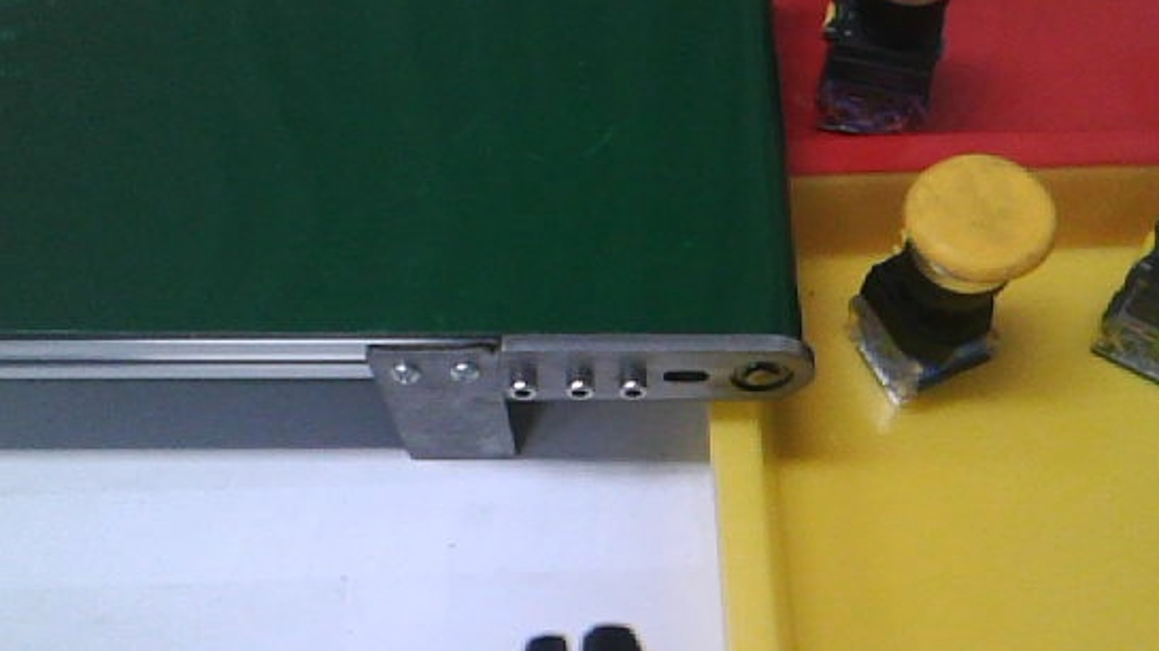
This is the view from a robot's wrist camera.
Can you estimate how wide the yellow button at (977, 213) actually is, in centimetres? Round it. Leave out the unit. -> 4
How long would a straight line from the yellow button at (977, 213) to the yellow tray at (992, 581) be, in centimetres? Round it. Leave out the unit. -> 11
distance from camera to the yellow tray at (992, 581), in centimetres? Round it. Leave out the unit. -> 30
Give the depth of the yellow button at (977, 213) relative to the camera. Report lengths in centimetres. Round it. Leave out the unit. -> 27
